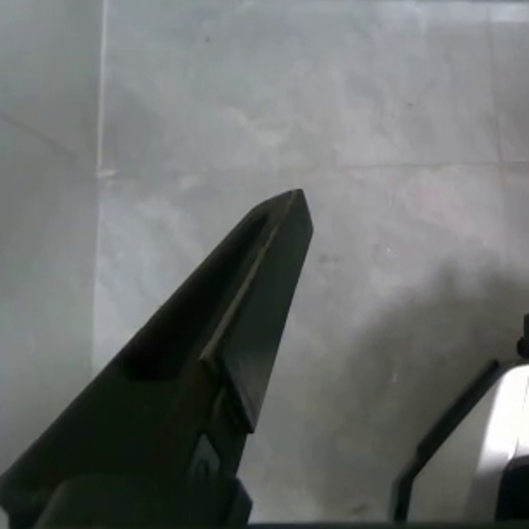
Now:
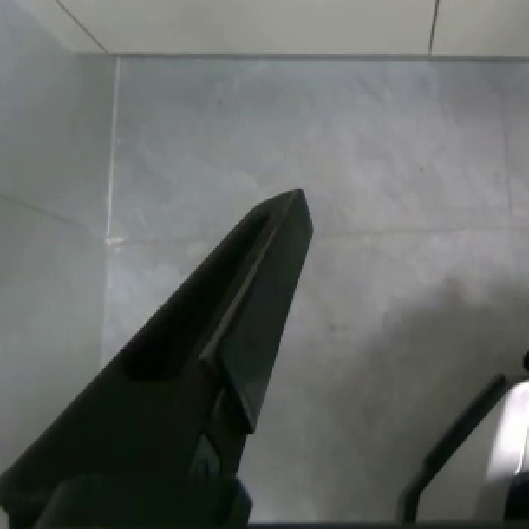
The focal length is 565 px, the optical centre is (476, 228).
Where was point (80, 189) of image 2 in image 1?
[70, 118]
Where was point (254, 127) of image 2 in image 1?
[243, 63]
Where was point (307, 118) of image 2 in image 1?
[296, 55]
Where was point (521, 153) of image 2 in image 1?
[509, 90]
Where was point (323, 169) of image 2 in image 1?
[313, 104]
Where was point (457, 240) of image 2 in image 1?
[446, 174]
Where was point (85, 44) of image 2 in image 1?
out of view
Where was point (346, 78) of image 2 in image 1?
[334, 16]
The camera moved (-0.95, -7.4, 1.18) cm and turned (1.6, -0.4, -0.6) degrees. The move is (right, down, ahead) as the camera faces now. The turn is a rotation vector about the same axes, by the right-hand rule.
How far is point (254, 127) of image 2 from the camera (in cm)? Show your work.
Same point in image 1: (243, 63)
Lens distortion: small
Without the rotation = (243, 63) rotated by (-1.6, 0.4, 0.6) degrees = (251, 78)
Parallax in y = 78 - 127 = -49 px
Pixels from centre = 78 - 228 = -150 px
Depth = (focal length * move down - pixels from centre * move ahead) / parallax = (565 * (-7.4) - (-150) * 1.18) / (-49) = (-4181 - (-177)) / (-49) = -4004 / (-49) = 81.7 cm
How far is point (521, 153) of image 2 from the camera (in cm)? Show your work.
Same point in image 1: (509, 90)
Lens distortion: small
Without the rotation = (509, 90) rotated by (-1.6, 0.4, 0.6) degrees = (514, 107)
Parallax in y = 107 - 153 = -46 px
Pixels from centre = 107 - 228 = -121 px
Depth = (focal length * move down - pixels from centre * move ahead) / parallax = (565 * (-7.4) - (-121) * 1.18) / (-46) = (-4181 - (-142.78)) / (-46) = -4038.22 / (-46) = 87.8 cm
